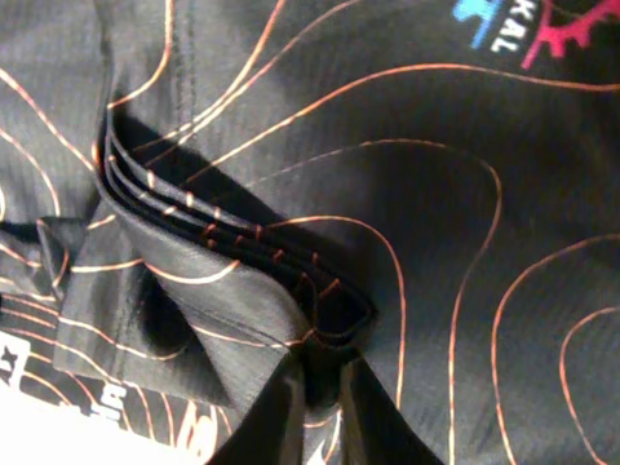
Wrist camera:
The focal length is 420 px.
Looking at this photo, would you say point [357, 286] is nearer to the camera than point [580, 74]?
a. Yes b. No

b

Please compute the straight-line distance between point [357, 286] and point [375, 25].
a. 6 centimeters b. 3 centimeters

a

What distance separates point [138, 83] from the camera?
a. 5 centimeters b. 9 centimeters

b

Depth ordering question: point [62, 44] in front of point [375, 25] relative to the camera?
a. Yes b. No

b

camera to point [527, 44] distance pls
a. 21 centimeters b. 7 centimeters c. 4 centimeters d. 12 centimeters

b

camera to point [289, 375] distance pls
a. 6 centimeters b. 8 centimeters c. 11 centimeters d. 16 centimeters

b

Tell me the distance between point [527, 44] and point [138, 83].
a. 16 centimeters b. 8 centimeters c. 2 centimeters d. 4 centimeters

b

